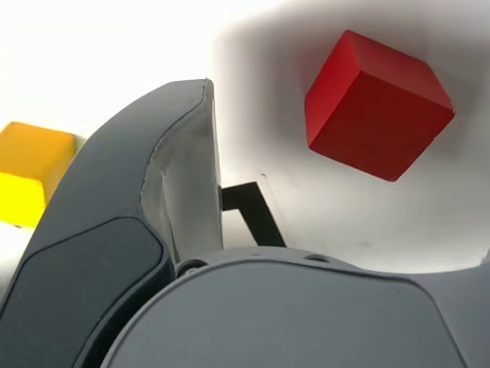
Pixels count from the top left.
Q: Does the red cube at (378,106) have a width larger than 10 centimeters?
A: no
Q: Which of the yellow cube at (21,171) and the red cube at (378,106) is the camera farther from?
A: yellow cube
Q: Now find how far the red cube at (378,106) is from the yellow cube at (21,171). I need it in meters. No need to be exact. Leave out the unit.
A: 0.17
